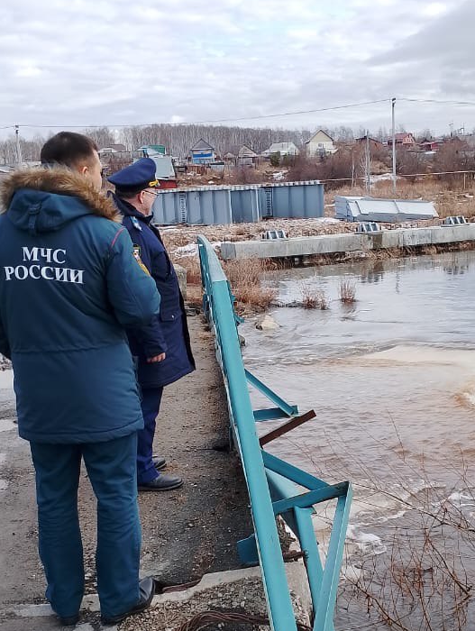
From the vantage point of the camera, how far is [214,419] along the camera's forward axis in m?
6.86

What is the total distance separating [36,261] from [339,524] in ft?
4.82

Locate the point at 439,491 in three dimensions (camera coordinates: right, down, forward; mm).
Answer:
(1467, 1279, 6096)

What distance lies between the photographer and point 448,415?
8351 millimetres

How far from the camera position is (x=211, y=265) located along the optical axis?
447cm

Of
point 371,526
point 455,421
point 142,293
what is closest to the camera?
point 142,293

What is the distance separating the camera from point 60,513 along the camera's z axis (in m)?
3.46

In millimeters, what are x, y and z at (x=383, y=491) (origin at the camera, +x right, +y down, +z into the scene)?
(1026, 1238, 5915)

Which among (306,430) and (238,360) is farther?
(306,430)

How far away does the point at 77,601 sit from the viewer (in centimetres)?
351

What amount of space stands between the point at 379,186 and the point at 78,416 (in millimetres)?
56035

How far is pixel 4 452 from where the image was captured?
20.3ft

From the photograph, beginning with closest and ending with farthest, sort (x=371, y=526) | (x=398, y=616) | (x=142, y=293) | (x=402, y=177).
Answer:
(x=142, y=293) < (x=398, y=616) < (x=371, y=526) < (x=402, y=177)

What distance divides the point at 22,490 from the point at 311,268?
19.5 m

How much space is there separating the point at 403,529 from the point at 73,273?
3.19 m

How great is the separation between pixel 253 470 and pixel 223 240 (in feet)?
81.8

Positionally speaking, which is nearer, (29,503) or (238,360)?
(238,360)

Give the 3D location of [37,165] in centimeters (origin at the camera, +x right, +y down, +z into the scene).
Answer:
(-81, -61, 359)

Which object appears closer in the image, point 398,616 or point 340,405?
point 398,616

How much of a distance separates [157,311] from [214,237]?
84.1 feet

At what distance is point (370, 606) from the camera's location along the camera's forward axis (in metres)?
4.47

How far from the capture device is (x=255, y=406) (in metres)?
8.39

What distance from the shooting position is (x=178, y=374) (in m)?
4.96
